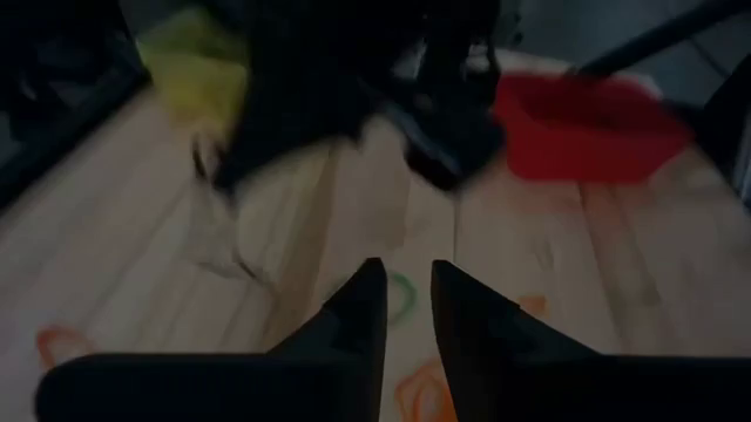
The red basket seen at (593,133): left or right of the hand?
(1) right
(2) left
(1)
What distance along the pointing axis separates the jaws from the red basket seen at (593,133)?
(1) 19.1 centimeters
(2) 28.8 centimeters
(2)
